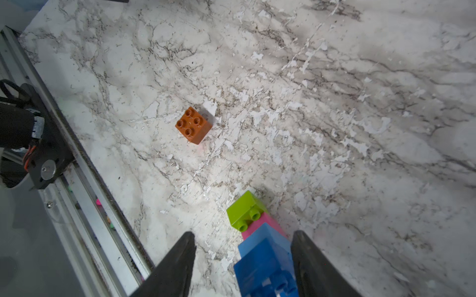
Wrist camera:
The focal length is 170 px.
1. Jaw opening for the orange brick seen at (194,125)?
0.037 metres
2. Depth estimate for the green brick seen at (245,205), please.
0.162 metres
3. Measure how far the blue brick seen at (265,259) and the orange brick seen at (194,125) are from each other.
0.153 metres
